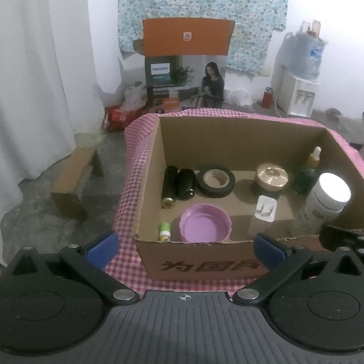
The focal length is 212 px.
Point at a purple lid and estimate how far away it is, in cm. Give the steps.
Position in the image: (205, 226)
Endpoints: (178, 223), (231, 222)
Size in pixels = sqrt((231 - 178)**2 + (223 - 222)**2) = 53 px
Actual size ~ 7.1 cm
Distance = focal length * actual size / size in pixels = 212 * 7.1 / 53 = 28.4 cm
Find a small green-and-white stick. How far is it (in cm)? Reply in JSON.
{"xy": [164, 231], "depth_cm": 27.8}
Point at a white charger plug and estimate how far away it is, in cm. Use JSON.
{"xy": [263, 214], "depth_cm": 25.7}
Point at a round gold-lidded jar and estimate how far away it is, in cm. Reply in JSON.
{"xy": [271, 179], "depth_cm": 31.0}
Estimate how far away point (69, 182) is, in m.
0.735
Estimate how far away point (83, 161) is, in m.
0.823
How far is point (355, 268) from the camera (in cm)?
6.6
